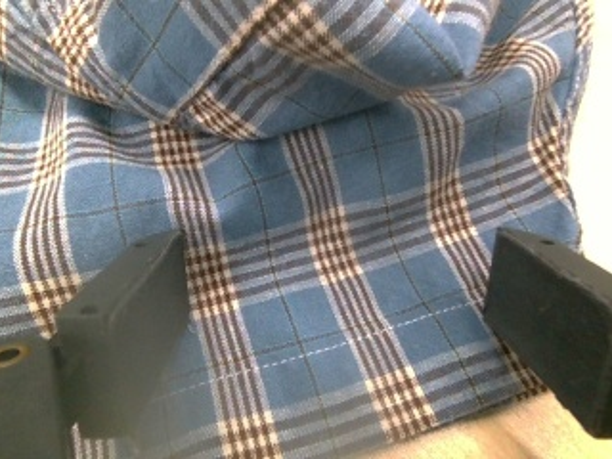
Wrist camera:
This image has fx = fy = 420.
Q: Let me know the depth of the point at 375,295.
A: 10.6 centimeters.
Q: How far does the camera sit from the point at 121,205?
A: 9.1 centimeters or so.
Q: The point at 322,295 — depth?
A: About 10.6 centimeters.
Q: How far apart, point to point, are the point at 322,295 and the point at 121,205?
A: Roughly 5.2 centimeters.
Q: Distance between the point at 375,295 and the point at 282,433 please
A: Estimated: 3.9 centimeters.
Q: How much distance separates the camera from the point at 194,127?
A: That's 10.0 centimeters.
